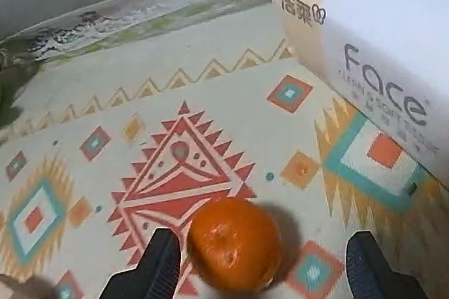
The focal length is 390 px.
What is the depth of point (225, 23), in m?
0.24
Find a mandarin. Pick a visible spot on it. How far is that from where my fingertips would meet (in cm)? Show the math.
Where the fingertips would meet: pixel (264, 244), depth ≈ 12.9 cm
Mandarin: pixel (233, 242), depth ≈ 11.9 cm
Ahead = object depth − fingertip depth = 11.9 − 12.9 = -1.0 cm
Right of the fingertips ≈ -1.0 cm
Down from the fingertips ≈ -0.4 cm
Total distance = √(ahead² + right² + down²) = √((-1.0)² + (-1.0)² + (-0.4)²) = 1.5 cm
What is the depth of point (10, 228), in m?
0.19
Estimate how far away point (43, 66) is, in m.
0.29
